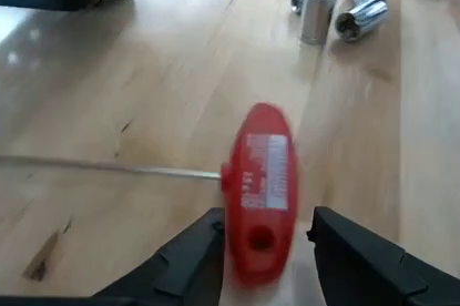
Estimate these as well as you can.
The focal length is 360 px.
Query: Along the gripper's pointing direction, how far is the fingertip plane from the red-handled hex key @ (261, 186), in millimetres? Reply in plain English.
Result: To be level with the red-handled hex key @ (261, 186), the gripper must still advance 11 millimetres.
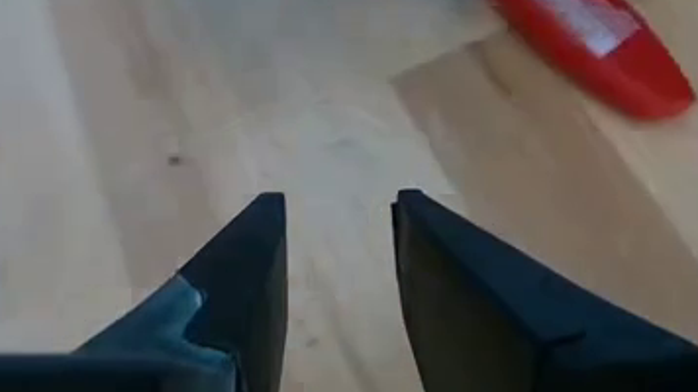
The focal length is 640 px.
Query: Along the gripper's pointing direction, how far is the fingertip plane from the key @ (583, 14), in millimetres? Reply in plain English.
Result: To be level with the key @ (583, 14), the gripper must still advance 71 millimetres.
